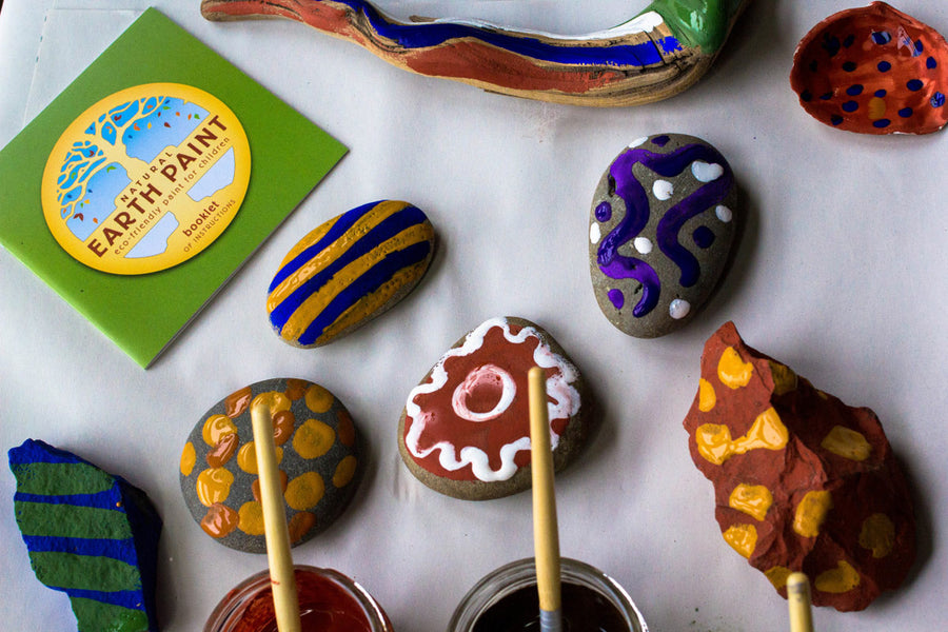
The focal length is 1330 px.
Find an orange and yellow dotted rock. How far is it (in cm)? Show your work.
Location: (800, 476)
Opposite edges: (705, 346), (886, 588)
Size in the image = sqrt((886 - 705)^2 + (588 - 346)^2) = 302 px
Real size ≈ 11.4 cm
Distance = focal length * real size / size in the image = 1330 * 11.4 / 302 = 50.2 cm
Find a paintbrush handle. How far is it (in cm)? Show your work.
Location: (542, 495)
Opposite edges: (536, 367), (551, 611)
Size in the image = sqrt((551 - 536)^2 + (611 - 367)^2) = 244 px
Real size ≈ 8.0 cm
Distance = focal length * real size / size in the image = 1330 * 8.0 / 244 = 43.6 cm
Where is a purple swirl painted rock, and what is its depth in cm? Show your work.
Location: (660, 233)
Opposite edges: (635, 336), (684, 136)
Size in the image = sqrt((684 - 635)^2 + (336 - 136)^2) = 206 px
Real size ≈ 8.5 cm
Distance = focal length * real size / size in the image = 1330 * 8.5 / 206 = 54.9 cm
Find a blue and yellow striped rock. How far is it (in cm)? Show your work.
Location: (349, 272)
Opposite edges: (273, 327), (427, 217)
Size in the image = sqrt((427 - 273)^2 + (327 - 217)^2) = 189 px
Real size ≈ 8.1 cm
Distance = focal length * real size / size in the image = 1330 * 8.1 / 189 = 57.0 cm
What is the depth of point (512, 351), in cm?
55.1
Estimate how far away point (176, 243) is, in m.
0.601
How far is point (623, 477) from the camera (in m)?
0.541
